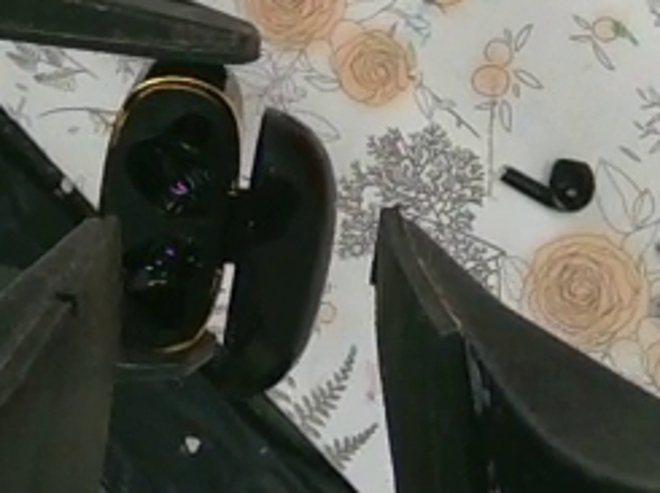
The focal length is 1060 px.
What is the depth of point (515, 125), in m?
0.366
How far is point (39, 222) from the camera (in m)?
0.431
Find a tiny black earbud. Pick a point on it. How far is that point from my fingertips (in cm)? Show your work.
Where the fingertips would meet: at (246, 242), depth ~ 14.9 cm
Tiny black earbud: at (569, 189), depth ~ 35.0 cm
Forward = object depth - fingertip depth = 35.0 - 14.9 = 20.1 cm
Right of the fingertips ~ 10.5 cm
Down from the fingertips ~ 0.9 cm
Distance = sqrt(forward**2 + right**2 + down**2) = sqrt(20.1**2 + 10.5**2 + 0.9**2) = 22.7 cm
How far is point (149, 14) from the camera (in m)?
0.181
